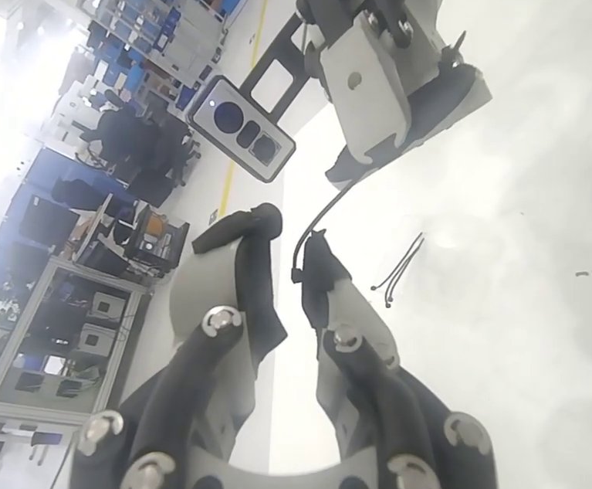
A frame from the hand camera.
distance from camera to the point at (523,341)? In mm, please.
289
Which of the point at (56,262) and the point at (572,255) is at the greater distance from the camera?
point at (56,262)
The point at (173,433) vs the point at (81,348): is the first one farther from the camera? (yes/no)
No.
The point at (571,190) nearer to the lens than the point at (240,43)? (yes/no)
Yes.
Q: distance between the point at (523,341) and the point at (173,433)? In mm, please.
309
